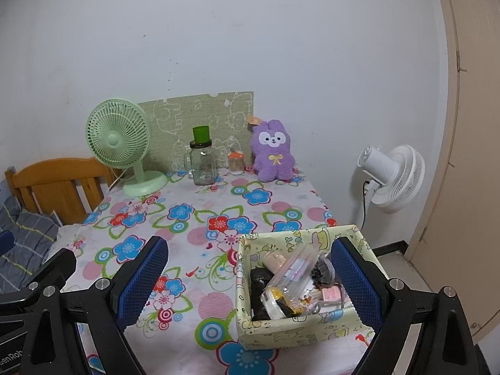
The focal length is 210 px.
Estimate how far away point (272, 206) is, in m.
0.562
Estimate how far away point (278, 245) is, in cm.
31.9
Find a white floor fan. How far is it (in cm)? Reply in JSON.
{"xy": [396, 172], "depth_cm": 66.8}
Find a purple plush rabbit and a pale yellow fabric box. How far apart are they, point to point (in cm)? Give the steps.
Purple plush rabbit: pixel (271, 141), depth: about 69.3 cm
Pale yellow fabric box: pixel (299, 331), depth: about 19.3 cm
Offset in the image plane: about 29.7 cm
Depth offset = 69.3 - 19.3 = 50.0 cm
Total distance = sqrt(offset in the image plane^2 + depth offset^2) = sqrt(29.7^2 + 50.0^2) = 58.2 cm
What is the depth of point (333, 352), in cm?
20.8
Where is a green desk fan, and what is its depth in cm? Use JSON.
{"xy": [118, 127], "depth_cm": 49.6}
